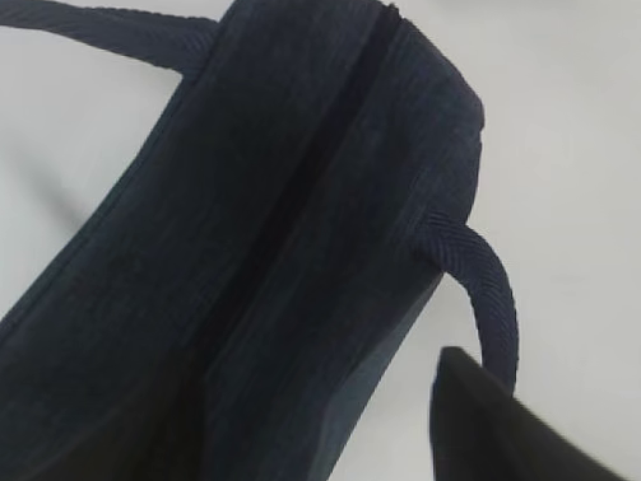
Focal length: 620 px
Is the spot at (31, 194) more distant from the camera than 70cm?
No
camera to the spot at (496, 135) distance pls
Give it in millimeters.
380mm
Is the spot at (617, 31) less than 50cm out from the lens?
Yes
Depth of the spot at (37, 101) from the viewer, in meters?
0.349m
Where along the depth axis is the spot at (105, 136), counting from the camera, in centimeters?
35.1cm
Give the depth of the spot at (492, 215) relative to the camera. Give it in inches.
14.7in
